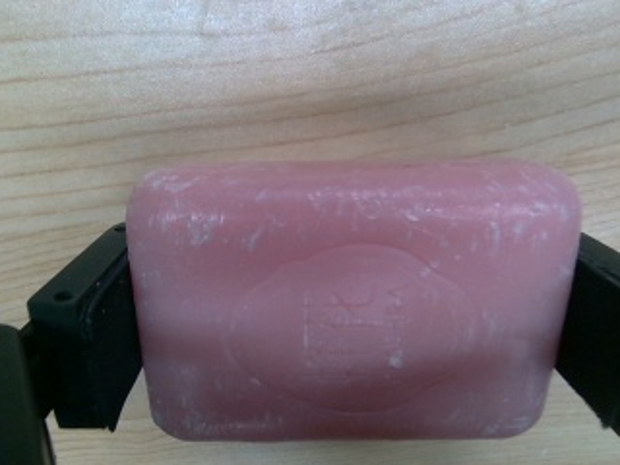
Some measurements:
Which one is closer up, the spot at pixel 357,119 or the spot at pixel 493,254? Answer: The spot at pixel 493,254
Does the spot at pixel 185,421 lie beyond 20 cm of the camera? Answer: Nope
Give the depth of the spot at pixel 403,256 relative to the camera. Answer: About 6.9 cm
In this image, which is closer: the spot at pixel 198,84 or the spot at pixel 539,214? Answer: The spot at pixel 539,214
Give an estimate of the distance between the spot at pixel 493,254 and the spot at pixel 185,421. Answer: About 6.4 cm
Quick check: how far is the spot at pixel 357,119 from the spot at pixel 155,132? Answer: About 4.7 cm
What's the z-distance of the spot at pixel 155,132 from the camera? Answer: About 9.7 cm
